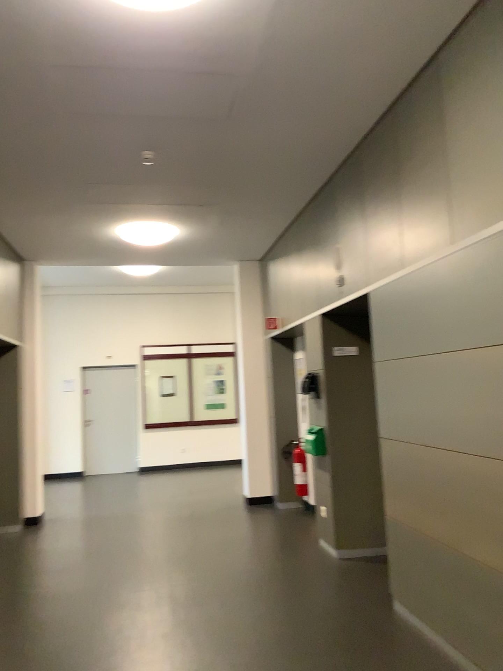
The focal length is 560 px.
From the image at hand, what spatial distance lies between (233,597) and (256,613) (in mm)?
308

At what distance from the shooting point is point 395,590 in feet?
11.5

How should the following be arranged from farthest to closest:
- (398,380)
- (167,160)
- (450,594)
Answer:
(167,160), (398,380), (450,594)

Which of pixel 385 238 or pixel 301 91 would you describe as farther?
pixel 385 238

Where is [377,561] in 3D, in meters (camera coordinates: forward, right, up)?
(4.47, 1.00, -1.82)

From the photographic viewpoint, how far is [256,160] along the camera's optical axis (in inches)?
159

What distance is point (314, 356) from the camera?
4898mm

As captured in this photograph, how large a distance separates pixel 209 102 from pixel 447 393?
2.08 m

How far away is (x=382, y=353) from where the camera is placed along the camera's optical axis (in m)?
3.62

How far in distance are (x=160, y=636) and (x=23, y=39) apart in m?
3.28

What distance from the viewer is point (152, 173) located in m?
4.18

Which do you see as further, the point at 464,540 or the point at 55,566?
the point at 55,566

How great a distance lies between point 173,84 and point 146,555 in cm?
375

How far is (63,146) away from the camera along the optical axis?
3.68m

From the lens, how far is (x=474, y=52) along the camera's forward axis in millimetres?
2529

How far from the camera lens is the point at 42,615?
3680mm

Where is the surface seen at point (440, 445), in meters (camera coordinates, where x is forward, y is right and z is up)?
(2.90, 0.97, -0.58)

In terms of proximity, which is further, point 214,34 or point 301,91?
point 301,91

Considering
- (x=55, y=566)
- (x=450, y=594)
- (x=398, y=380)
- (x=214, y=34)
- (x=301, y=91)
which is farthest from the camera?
(x=55, y=566)

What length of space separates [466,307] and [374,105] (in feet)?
4.82

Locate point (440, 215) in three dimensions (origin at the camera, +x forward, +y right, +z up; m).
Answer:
(2.85, 0.96, 0.60)

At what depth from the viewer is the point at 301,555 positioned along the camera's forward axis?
462 centimetres

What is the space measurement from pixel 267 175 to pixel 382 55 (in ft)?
5.23
